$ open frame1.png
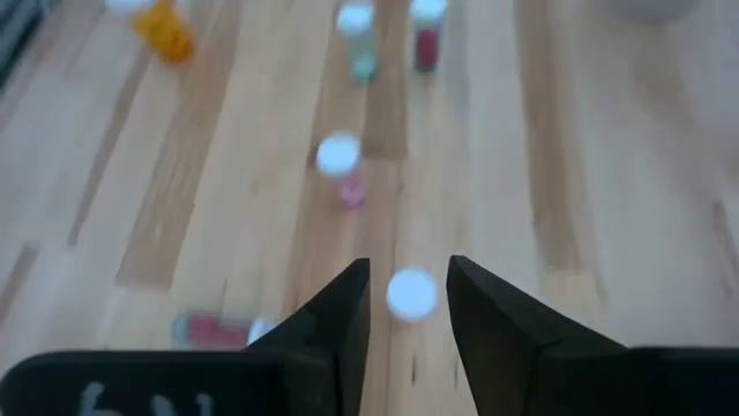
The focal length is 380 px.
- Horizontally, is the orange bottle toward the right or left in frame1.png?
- Left.
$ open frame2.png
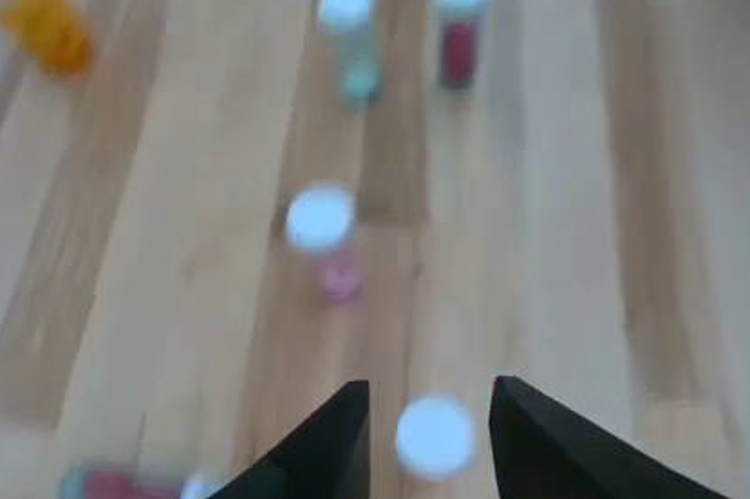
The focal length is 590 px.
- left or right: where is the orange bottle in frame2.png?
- Left.
